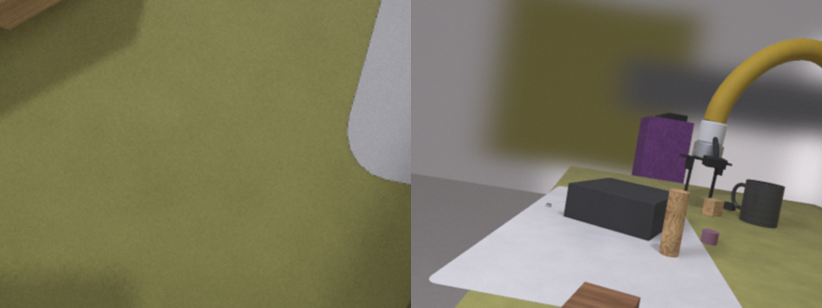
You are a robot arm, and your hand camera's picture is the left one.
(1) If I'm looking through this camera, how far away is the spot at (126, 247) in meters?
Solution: around 0.113 metres
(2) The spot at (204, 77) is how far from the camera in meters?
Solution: around 0.110 metres
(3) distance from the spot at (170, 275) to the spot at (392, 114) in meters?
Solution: around 0.060 metres
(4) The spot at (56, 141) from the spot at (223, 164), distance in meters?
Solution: around 0.037 metres
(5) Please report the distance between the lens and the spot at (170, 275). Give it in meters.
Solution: around 0.117 metres
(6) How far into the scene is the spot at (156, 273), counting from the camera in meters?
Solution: around 0.116 metres
